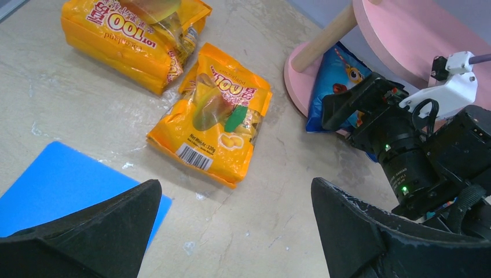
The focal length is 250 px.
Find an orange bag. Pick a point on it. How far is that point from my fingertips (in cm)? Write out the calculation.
Where the fingertips would meet: at (236, 183), depth ≈ 14.8 cm
Orange bag: at (224, 103), depth ≈ 33.5 cm
Forward = object depth - fingertip depth = 33.5 - 14.8 = 18.7 cm
Right of the fingertips ≈ -2.6 cm
Down from the fingertips ≈ -7.5 cm
Straight-line distance = √(forward² + right² + down²) = √(18.7² + (-2.6)² + (-7.5)²) = 20.3 cm
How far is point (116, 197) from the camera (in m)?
0.11
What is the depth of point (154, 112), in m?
0.35
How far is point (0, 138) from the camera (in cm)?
27.5
